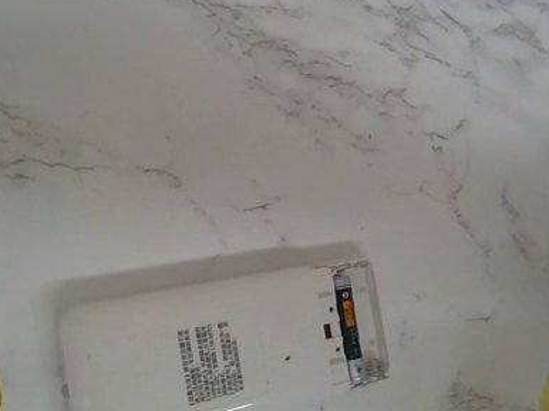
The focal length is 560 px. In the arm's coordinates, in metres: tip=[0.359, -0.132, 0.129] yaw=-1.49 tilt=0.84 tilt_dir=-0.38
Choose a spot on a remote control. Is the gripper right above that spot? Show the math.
Remote control: pixel (218, 351)
Where the gripper would land: (135, 352)
Error right in the picture ≈ 0.028 m
Error up in the picture ≈ 0.001 m
Picture right, in the arm's axes = (cos(yaw), sin(yaw)) = (cos(-1.49), sin(-1.49)) = (0.081, -0.997)
Picture up, in the arm's axes = (-sin(yaw), cos(yaw)) = (0.997, 0.081)
Move = error right × picture right + error up × picture up = 0.028 × (0.081, -0.997) + 0.001 × (0.997, 0.081) = (0.003, -0.028) m
Target = tip + move = (0.359, -0.132) + (0.003, -0.028) = (0.362, -0.160) m
Length of the move = √(0.003² + (-0.028)²) = 0.028 m
Lined up (within 0.02 m)? 0.028 ≥ 0.02, so no
